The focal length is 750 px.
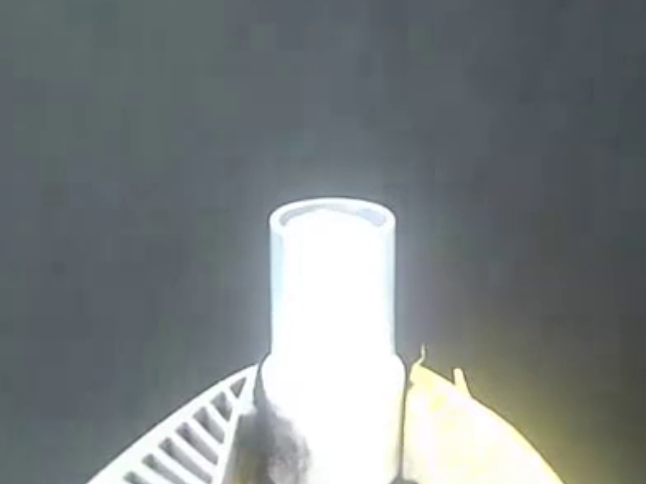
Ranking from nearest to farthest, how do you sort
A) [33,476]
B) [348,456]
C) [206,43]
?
[348,456]
[33,476]
[206,43]

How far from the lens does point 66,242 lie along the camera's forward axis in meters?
0.436

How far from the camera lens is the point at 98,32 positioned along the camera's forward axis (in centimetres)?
49.8

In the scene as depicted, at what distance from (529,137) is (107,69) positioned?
0.862 ft

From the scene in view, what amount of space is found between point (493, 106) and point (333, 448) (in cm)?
34.4

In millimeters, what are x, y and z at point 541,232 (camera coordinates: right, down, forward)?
(117, -5, 396)

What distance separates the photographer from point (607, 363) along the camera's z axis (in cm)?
36.2

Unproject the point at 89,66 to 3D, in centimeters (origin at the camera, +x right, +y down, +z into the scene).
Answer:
(-14.6, -11.0, 48.7)

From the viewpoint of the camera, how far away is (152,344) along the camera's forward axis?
402mm

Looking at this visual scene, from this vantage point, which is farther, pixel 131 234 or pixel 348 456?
pixel 131 234

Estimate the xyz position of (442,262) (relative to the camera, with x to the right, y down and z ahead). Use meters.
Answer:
(0.064, 0.011, 0.397)

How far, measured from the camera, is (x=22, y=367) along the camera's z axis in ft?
1.337

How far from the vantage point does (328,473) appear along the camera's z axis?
4.82 inches

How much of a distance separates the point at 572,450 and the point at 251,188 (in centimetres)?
22.3

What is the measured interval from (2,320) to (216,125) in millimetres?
162

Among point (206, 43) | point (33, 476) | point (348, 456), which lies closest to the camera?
point (348, 456)

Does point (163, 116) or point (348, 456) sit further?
point (163, 116)

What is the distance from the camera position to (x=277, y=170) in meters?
0.435

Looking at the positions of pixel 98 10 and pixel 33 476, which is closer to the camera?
pixel 33 476

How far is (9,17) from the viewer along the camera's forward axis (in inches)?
20.27

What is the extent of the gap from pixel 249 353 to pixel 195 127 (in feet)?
0.480

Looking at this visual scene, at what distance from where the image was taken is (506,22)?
0.453 meters

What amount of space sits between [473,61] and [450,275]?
0.137 m
